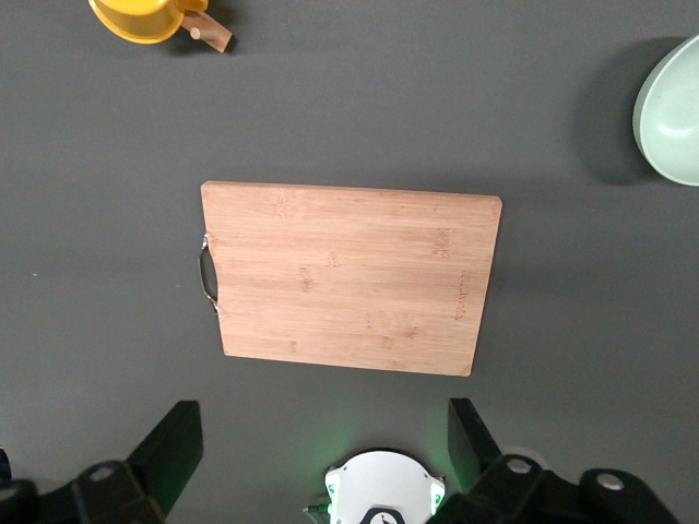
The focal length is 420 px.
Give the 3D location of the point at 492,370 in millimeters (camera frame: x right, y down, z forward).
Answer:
(183, 137, 554)

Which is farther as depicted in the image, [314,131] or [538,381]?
[538,381]

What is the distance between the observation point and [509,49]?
394 mm

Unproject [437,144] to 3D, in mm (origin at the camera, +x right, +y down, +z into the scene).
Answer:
(88, -127, 438)

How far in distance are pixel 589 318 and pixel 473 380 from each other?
16.3 cm

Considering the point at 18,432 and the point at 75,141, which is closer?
the point at 75,141

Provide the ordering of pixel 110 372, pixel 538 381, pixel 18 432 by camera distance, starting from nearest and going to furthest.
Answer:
pixel 538 381, pixel 110 372, pixel 18 432

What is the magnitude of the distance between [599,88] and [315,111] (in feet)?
0.908

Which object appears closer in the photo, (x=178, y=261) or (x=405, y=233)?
(x=405, y=233)

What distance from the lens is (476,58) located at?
40.0 cm

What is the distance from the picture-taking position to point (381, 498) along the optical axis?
588 mm

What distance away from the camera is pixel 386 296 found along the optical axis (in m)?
0.508

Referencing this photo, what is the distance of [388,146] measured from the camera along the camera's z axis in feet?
1.458

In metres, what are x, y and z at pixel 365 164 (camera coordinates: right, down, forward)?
(0.013, -0.110, 0.455)

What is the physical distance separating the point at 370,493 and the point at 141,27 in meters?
0.610

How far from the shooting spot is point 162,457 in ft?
0.394

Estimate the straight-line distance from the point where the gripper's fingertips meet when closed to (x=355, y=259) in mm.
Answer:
334

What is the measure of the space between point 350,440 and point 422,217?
36.9 cm

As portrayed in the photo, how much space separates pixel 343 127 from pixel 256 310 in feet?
0.822

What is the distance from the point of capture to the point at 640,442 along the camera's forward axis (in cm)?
58.3

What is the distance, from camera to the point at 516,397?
1.870 ft

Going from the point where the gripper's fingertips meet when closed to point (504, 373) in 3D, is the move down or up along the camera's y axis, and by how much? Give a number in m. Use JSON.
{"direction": "down", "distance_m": 0.079}

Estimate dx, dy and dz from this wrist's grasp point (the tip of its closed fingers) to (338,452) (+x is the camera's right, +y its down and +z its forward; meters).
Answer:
(-0.012, 0.224, 0.485)

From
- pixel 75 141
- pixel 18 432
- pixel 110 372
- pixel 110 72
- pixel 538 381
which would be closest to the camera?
pixel 110 72

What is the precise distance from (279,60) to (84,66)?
20.9 centimetres

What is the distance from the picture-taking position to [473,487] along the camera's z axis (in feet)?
0.312

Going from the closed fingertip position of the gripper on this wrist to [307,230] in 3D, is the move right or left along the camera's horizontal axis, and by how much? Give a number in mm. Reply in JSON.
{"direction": "left", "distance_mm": 41}
